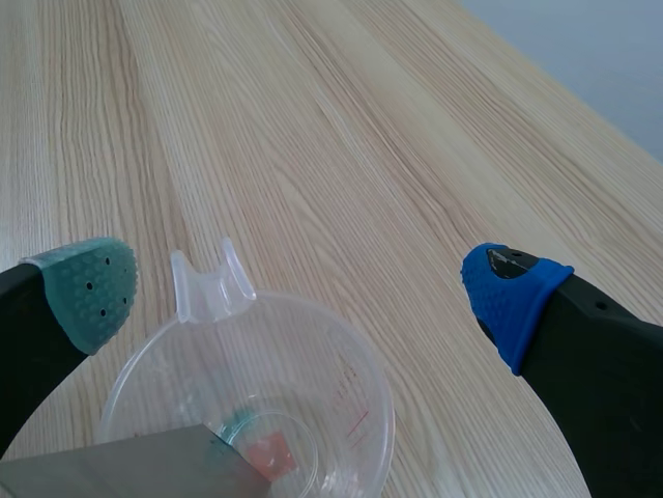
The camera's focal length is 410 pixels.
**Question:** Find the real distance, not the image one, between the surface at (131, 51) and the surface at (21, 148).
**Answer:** approx 5.9 inches

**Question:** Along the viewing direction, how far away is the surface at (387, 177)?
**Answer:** Depth: 12.8 inches.

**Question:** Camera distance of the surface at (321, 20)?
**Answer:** It's 18.2 inches away.

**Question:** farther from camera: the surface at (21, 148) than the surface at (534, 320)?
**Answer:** Yes.

